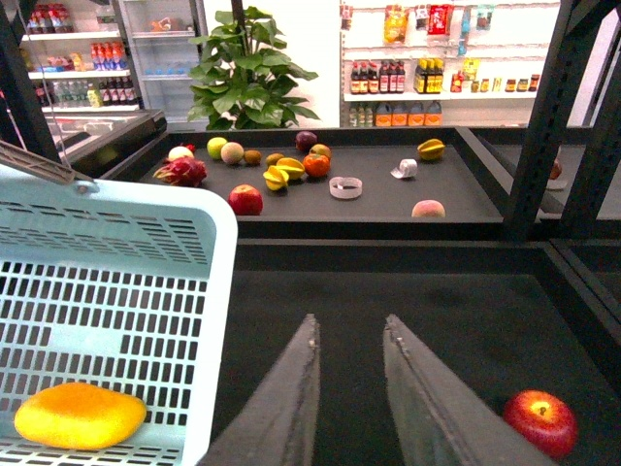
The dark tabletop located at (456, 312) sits 71.6 cm from the camera.
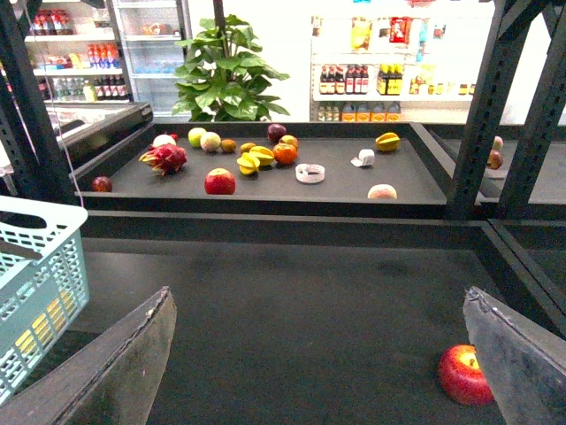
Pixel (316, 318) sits 65.4 cm from the camera.
